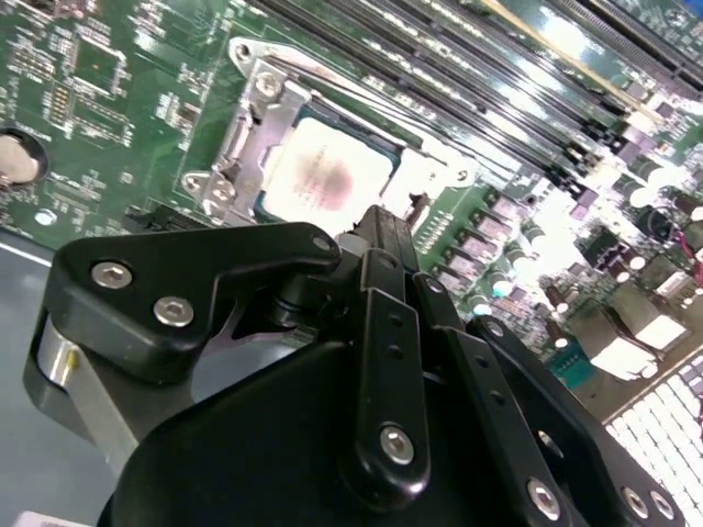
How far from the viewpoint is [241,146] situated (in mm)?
165

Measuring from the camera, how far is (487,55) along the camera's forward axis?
0.15 metres

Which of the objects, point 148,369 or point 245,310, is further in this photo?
point 245,310

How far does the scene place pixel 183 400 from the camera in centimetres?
7.2

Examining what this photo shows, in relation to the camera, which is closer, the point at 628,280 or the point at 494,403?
the point at 494,403

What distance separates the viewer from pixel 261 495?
5.6 cm

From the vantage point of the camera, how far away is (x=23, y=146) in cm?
16.7

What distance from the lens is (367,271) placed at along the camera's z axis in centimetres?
11.1

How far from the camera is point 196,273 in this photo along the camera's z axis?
82 millimetres

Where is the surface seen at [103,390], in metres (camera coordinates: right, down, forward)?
(-0.038, 0.020, 0.067)

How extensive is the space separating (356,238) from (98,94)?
115mm

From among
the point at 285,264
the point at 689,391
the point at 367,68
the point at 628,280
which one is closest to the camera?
the point at 285,264

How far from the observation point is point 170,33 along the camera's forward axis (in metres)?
0.15

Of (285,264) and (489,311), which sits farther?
(489,311)

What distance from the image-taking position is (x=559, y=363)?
0.23 metres

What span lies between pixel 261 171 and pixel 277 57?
0.137 feet

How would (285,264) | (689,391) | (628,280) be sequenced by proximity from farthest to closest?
(628,280) → (689,391) → (285,264)

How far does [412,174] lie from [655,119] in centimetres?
8.1

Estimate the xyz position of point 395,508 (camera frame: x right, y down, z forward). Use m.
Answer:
(0.006, 0.035, 0.061)

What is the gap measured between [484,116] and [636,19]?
5.5 cm

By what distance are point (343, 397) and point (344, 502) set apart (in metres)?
0.02

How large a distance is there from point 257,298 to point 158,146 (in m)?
0.10

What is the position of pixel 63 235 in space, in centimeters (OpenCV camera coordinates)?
(-12.9, -1.1, 19.4)
